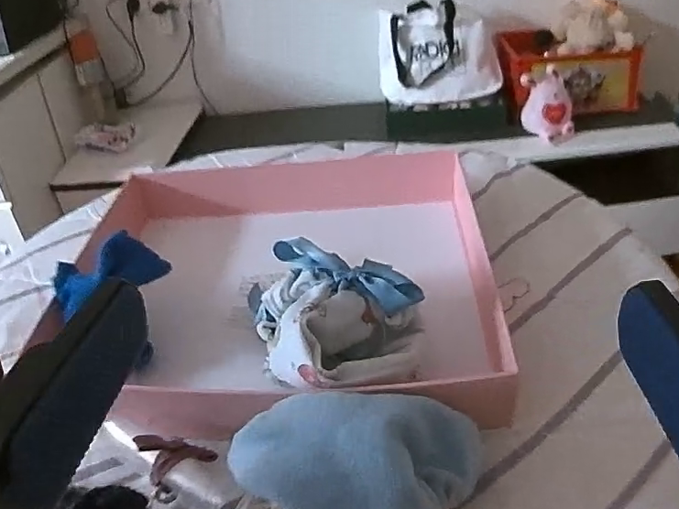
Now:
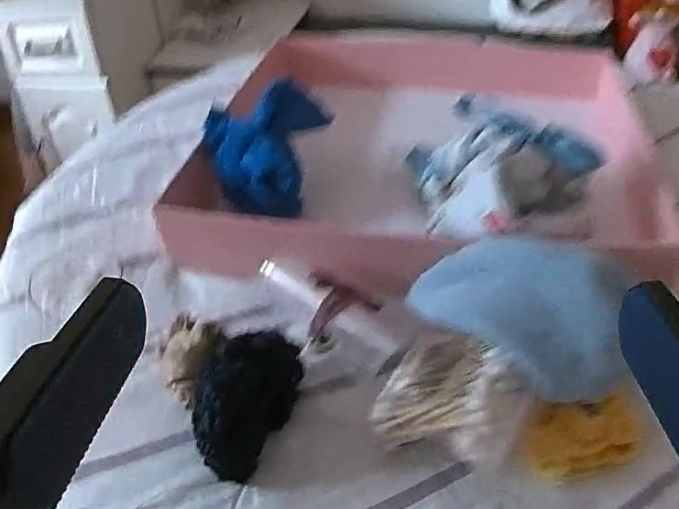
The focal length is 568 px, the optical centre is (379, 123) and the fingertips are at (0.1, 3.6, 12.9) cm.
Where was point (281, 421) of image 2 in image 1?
out of view
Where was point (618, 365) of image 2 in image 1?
out of view
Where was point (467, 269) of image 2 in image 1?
[272, 431]
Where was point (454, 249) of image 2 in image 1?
[269, 404]
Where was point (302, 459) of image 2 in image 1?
out of view
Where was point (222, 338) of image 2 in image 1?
[75, 494]
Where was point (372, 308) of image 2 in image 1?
[206, 460]
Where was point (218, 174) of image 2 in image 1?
[66, 332]
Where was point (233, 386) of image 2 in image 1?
out of view
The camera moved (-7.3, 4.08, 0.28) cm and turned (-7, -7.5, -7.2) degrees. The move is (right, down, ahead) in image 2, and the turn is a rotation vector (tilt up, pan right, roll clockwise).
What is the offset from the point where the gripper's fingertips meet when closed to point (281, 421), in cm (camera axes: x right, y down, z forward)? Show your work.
Same point in image 1: out of view, so can't triangulate
Estimated depth: about 23.6 cm
Right of the camera: about -4.6 cm
Down from the camera: about 14.0 cm
Offset = (right, down, depth) - fingertips = (-4.6, 14.0, 23.6) - (0.1, 3.6, 12.9) = (-4.7, 10.4, 10.7) cm
Would closing now pinch that exact spot? no
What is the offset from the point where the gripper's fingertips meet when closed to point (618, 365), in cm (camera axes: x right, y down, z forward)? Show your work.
Same point in image 1: out of view, so can't triangulate
Estimated depth: about 20.1 cm
Right of the camera: about 9.8 cm
Down from the camera: about 9.9 cm
Offset = (right, down, depth) - fingertips = (9.8, 9.9, 20.1) - (0.1, 3.6, 12.9) = (9.7, 6.3, 7.2) cm
Would closing now pinch that exact spot? no
